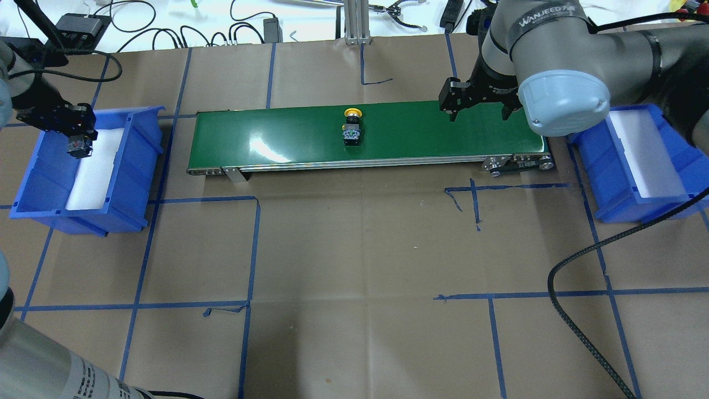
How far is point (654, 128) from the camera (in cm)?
87.4
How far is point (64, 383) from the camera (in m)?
0.352
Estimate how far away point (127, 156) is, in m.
0.815
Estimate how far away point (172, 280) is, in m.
0.829
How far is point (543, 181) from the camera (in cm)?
87.1
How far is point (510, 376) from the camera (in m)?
0.715
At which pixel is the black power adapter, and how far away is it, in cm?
(273, 31), 120.9 cm
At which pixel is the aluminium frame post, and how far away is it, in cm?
(357, 33), 103.8 cm
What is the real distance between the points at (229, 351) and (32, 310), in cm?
43.9
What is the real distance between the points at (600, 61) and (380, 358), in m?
0.602
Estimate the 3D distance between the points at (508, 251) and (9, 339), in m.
0.779
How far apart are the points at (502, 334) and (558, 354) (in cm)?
10.5
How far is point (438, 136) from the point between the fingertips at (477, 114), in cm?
17.6
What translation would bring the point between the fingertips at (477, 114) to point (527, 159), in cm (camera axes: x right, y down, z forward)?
15.3, 6.4, 14.8
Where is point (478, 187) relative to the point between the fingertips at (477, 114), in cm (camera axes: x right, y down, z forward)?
6.1, 12.2, 18.7
